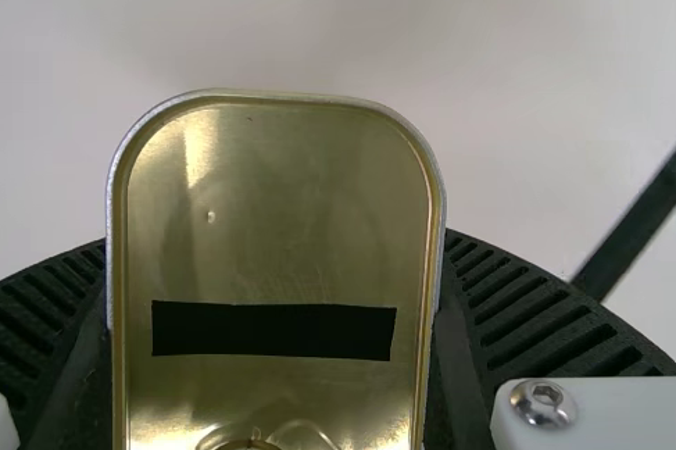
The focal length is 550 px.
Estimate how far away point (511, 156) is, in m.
0.236
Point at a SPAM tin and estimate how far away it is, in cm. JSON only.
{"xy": [279, 209], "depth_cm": 9.2}
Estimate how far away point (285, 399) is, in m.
0.094
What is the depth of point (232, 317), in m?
0.093
